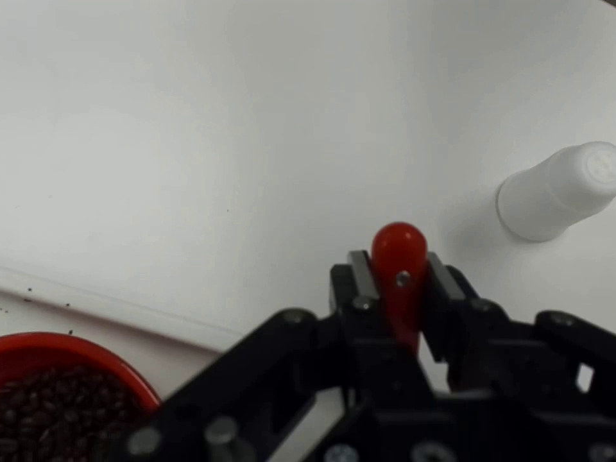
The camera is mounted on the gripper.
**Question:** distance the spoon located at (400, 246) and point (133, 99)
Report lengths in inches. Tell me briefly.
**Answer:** Roughly 9.8 inches in a straight line.

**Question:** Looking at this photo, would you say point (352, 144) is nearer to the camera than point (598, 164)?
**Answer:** no

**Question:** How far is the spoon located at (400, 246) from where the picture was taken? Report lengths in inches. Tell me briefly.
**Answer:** Its depth is about 6.1 inches.

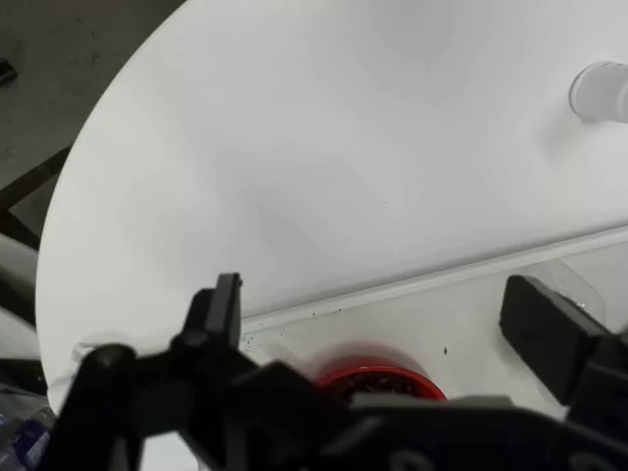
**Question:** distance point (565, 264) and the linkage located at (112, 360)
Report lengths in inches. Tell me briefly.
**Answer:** Roughly 18.6 inches in a straight line.

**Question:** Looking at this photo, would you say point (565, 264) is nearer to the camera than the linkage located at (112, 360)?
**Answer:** no

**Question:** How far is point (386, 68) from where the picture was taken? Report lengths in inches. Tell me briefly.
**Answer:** Its depth is about 15.7 inches.

